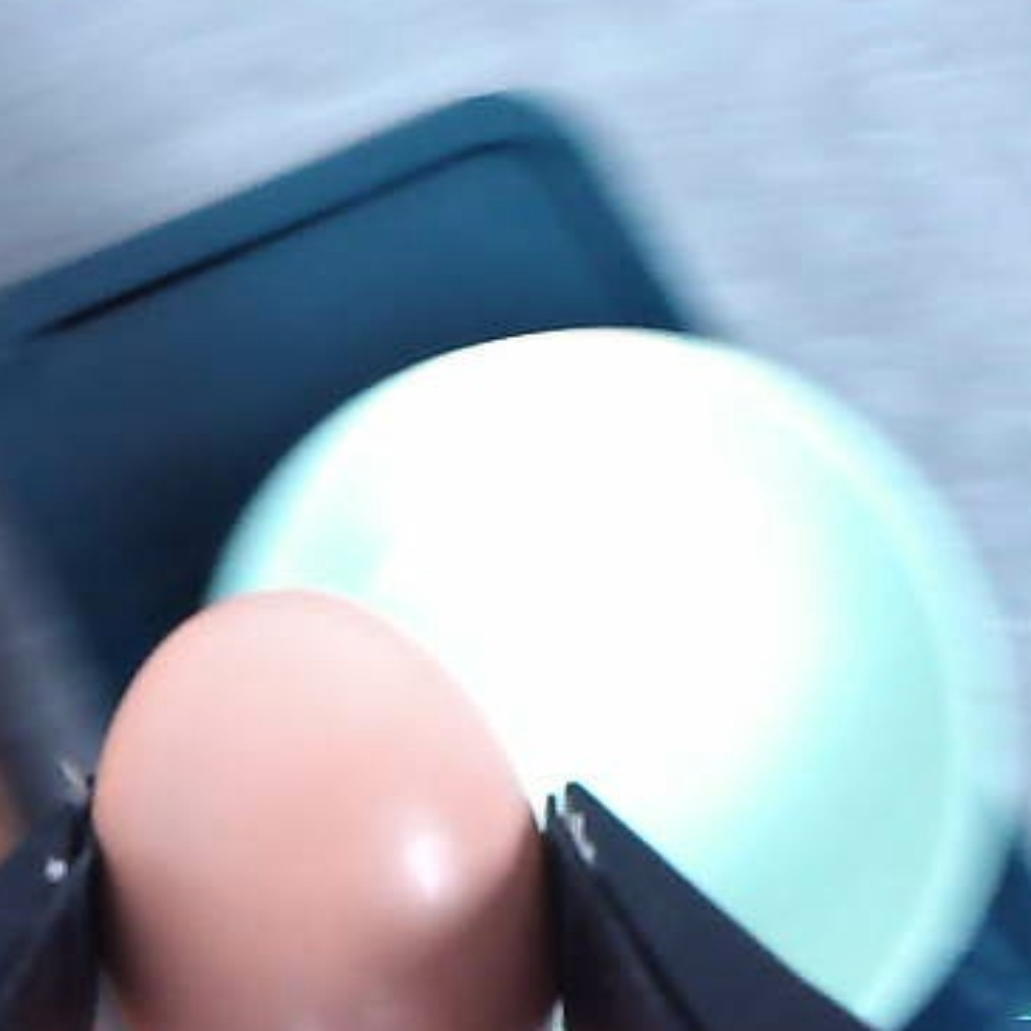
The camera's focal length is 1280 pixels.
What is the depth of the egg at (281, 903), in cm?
11.0
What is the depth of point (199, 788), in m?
0.108
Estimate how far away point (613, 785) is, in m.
0.268
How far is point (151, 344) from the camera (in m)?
0.295
